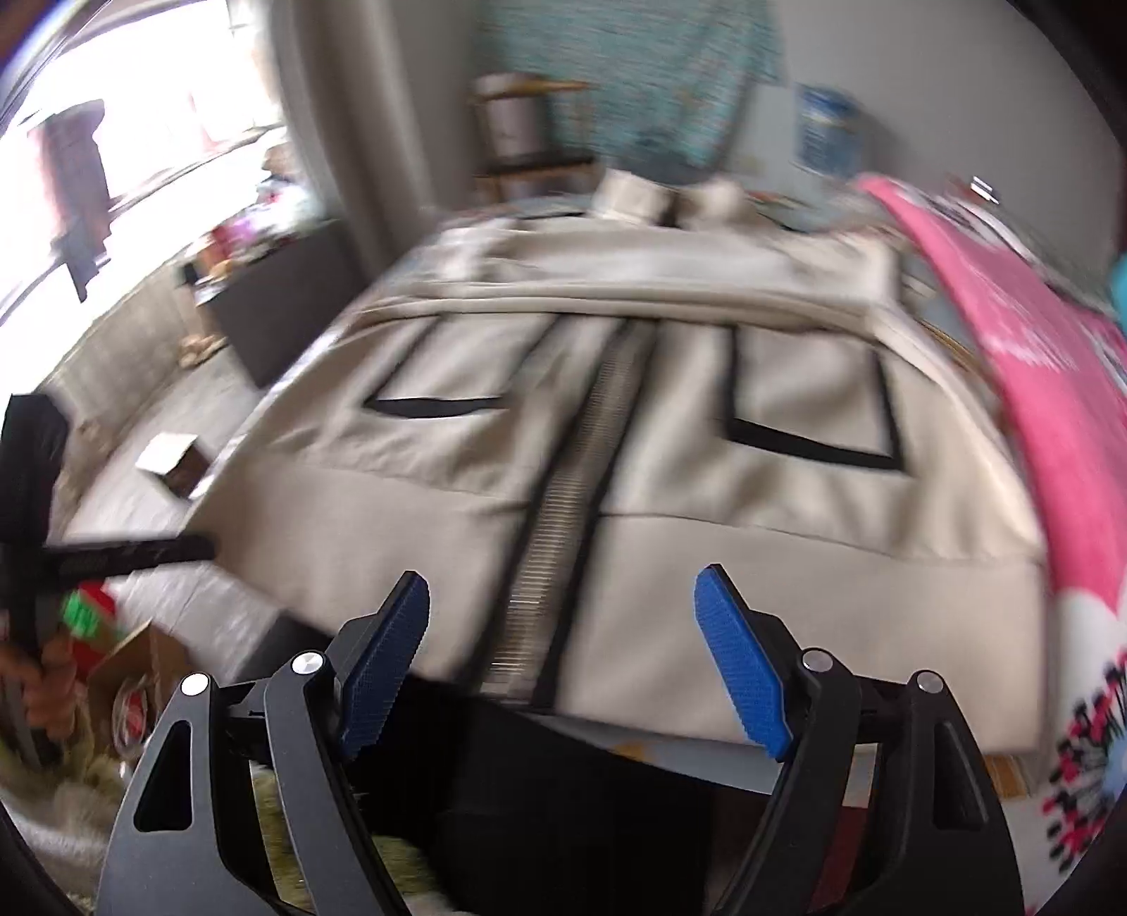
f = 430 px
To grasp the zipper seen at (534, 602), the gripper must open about 0.024 m.
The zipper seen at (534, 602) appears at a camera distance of 0.171 m.
